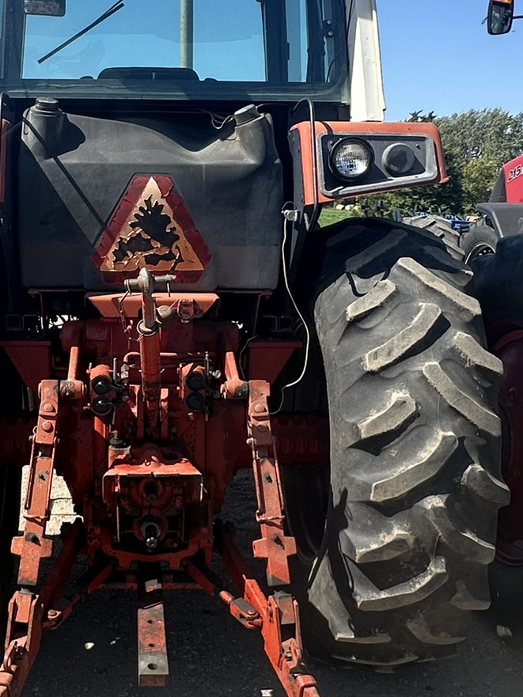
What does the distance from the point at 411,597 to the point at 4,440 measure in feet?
4.86

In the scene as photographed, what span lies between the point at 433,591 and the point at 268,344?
3.48 ft

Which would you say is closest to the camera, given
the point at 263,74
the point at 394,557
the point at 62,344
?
the point at 394,557

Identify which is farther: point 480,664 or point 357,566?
point 480,664

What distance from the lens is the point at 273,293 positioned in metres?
3.48

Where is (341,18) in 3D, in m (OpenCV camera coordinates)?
(0.31, -1.35, 3.56)

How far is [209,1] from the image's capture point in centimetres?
366

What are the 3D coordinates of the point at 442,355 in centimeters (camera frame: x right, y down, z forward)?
(53, 2, 263)

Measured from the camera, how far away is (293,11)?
3673 millimetres

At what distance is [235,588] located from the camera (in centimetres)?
343

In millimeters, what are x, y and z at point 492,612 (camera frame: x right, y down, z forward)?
(836, 976, 3285)

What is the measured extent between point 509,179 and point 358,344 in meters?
5.63

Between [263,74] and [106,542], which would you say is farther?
[263,74]

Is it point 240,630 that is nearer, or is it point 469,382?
point 469,382

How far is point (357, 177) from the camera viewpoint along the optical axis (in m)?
2.90

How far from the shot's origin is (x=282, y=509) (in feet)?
8.31

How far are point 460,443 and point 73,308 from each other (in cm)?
167

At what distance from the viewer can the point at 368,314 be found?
2750 mm

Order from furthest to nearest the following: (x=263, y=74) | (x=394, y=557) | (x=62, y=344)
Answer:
(x=263, y=74)
(x=62, y=344)
(x=394, y=557)

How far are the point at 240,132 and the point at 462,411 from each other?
1344 mm

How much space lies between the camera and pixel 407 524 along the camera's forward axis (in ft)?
8.30

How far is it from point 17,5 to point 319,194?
1.67m

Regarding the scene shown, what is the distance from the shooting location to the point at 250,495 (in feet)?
16.1
